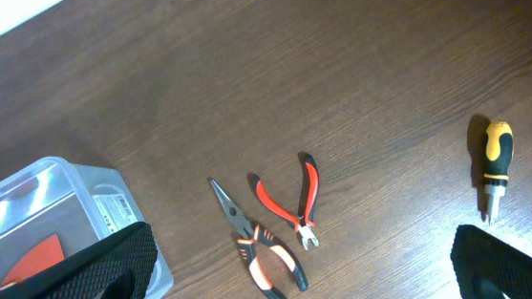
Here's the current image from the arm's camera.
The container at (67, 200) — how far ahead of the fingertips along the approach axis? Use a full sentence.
Moving straight along its axis, the tool tip reaches the level of the container after 23.6 centimetres.

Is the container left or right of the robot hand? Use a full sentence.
Aligning the TCP with the container requires a shift to the left.

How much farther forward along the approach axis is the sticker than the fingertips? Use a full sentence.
In the gripper's forward direction, the gap from the tips to the sticker measures 18.3 centimetres.

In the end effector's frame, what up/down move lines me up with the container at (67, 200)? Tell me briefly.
It's 17.2 centimetres down in the gripper's frame.

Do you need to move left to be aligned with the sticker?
Yes.

